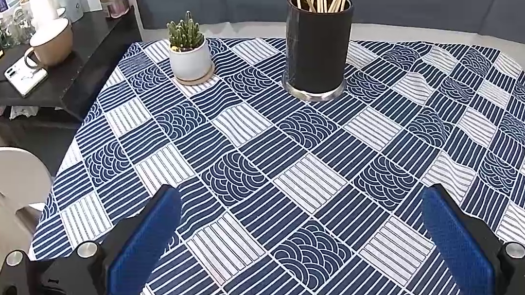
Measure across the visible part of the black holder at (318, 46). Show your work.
True span ≈ 10.0 cm
Opposite edges: (286, 46), (347, 51)
Apparent span = √((347 - 286)² + (51 - 46)²) = 61 px
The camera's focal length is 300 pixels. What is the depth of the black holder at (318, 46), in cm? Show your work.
Depth = focal length × true span / apparent span = 300 × 10.0 / 61 = 49.2 cm
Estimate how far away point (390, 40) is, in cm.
75.1
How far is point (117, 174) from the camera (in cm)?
38.3
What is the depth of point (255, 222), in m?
0.352
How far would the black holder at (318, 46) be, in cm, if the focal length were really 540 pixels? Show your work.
Depth = focal length × true span / apparent span = 540 × 10.0 / 61 = 88.5 cm
